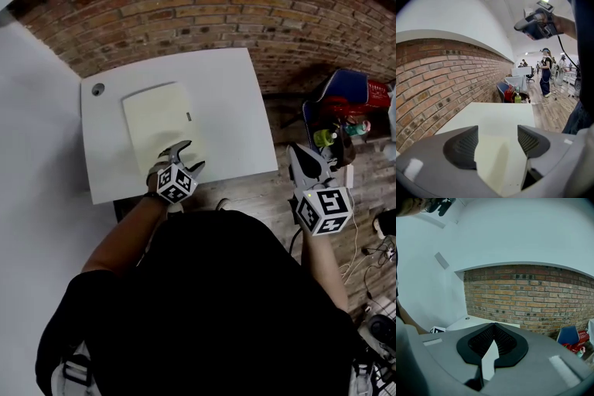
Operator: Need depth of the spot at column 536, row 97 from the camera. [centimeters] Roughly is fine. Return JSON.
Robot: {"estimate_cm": 159}
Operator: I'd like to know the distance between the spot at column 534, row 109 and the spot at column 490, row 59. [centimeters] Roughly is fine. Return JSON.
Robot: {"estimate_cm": 150}
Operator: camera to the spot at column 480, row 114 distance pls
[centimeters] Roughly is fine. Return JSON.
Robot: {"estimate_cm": 43}
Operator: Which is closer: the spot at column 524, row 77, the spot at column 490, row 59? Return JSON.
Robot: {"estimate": "spot at column 490, row 59"}
